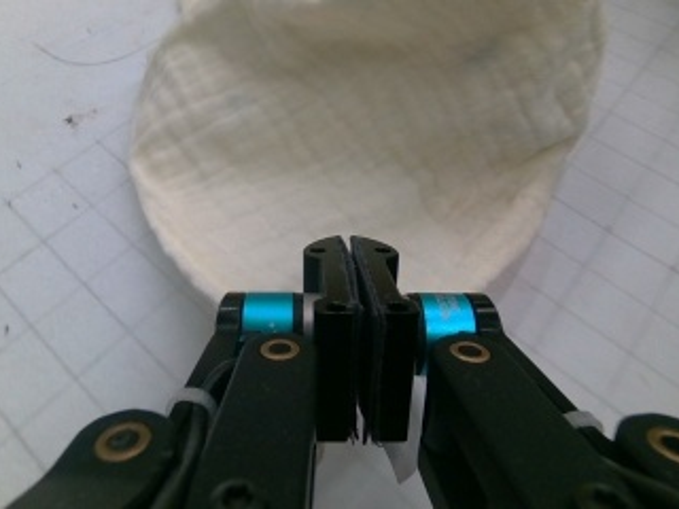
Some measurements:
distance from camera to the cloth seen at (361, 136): 18.3 cm.
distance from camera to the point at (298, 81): 18.2 cm.
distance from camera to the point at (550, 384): 7.1 cm.
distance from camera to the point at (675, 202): 18.3 cm.
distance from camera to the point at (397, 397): 8.0 cm.
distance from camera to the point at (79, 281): 14.3 cm.
